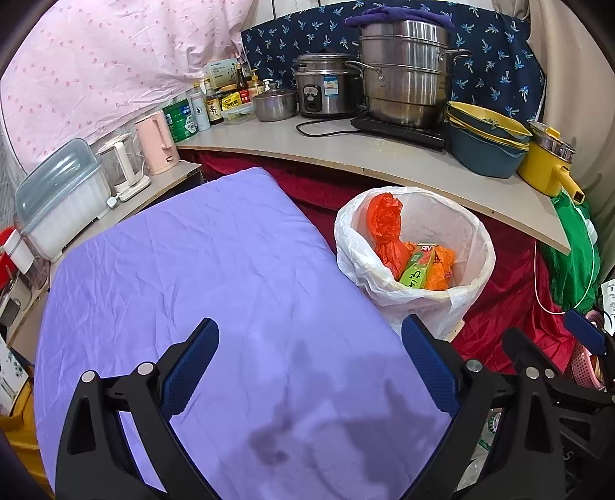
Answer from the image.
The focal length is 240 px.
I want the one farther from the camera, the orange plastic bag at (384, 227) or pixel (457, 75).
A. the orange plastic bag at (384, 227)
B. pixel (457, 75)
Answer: B.
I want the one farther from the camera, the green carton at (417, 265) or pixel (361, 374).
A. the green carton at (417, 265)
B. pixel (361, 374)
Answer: A.
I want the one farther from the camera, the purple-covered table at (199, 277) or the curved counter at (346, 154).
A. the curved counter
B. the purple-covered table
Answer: A.
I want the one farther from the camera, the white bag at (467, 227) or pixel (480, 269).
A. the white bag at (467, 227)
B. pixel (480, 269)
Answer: A.
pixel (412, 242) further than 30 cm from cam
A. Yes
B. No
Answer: A.
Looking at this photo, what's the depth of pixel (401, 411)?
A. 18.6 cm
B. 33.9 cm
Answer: A.
